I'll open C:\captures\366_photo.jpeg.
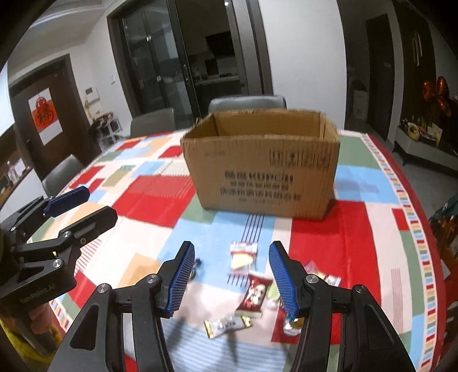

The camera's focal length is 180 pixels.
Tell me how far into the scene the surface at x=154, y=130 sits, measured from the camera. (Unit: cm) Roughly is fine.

87 cm

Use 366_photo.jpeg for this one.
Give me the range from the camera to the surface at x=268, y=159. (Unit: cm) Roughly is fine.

23 cm

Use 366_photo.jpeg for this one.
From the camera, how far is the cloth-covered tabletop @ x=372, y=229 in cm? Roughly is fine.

24 cm

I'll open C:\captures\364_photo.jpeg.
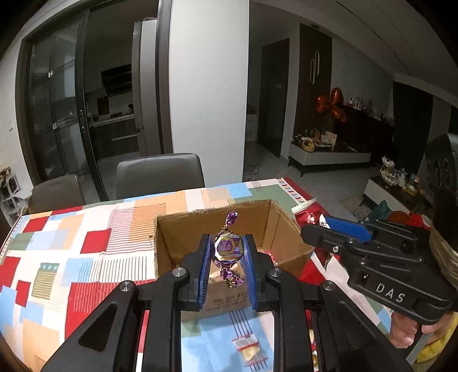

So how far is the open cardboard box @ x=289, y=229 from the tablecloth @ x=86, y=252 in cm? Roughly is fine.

54 cm

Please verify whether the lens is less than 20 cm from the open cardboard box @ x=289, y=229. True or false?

False

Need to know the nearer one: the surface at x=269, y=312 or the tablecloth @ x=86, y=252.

The surface at x=269, y=312

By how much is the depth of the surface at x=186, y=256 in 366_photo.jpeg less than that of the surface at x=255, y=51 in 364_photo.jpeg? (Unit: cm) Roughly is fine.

250 cm

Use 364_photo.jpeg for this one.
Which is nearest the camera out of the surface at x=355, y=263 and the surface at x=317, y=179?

The surface at x=355, y=263

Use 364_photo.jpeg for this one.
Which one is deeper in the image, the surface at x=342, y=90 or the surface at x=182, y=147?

The surface at x=342, y=90

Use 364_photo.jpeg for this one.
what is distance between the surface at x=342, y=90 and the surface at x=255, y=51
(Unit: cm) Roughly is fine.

181 cm

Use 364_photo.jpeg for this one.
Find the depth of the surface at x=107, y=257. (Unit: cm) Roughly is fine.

37 cm

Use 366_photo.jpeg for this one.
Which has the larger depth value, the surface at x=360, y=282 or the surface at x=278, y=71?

The surface at x=278, y=71

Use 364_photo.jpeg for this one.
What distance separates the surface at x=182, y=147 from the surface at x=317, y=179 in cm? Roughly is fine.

196 cm

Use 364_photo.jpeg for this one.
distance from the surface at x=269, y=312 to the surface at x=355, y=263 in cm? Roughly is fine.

28 cm

